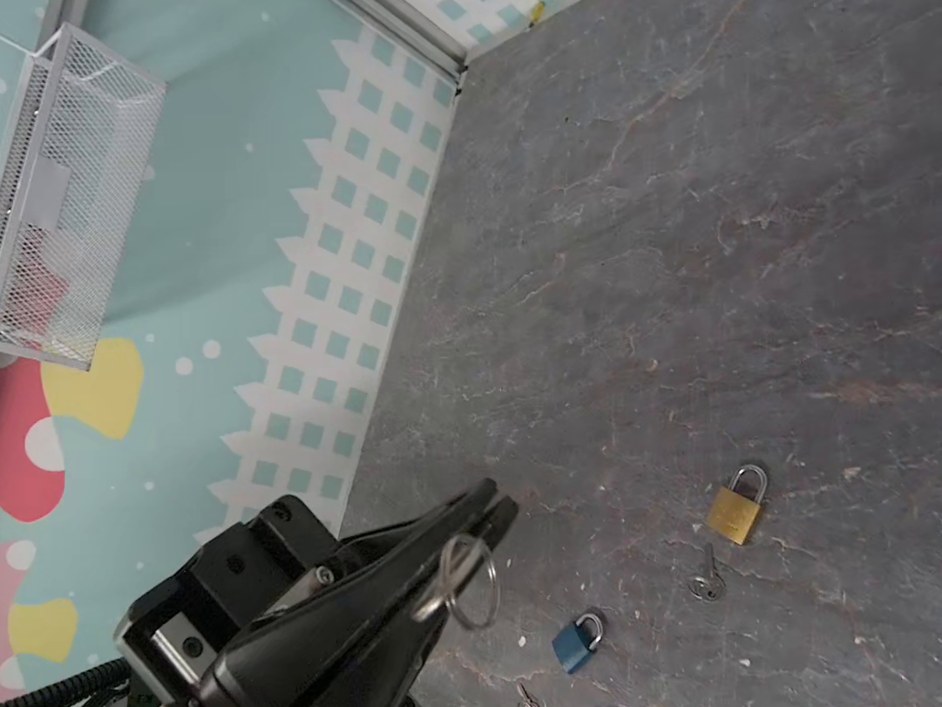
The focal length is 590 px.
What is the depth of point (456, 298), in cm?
64.9
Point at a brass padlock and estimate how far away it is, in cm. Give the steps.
Pixel: (733, 513)
Endpoints: (723, 535), (757, 464)
Span in pixels = √((757 - 723)² + (535 - 464)²) = 79 px
True span ≈ 4.5 cm
Depth = focal length · true span / span in pixels = 590 · 4.5 / 79 = 33.6 cm
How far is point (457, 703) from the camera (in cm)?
50.8
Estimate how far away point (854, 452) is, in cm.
30.9
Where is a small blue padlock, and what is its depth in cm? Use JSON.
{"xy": [576, 644], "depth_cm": 41.2}
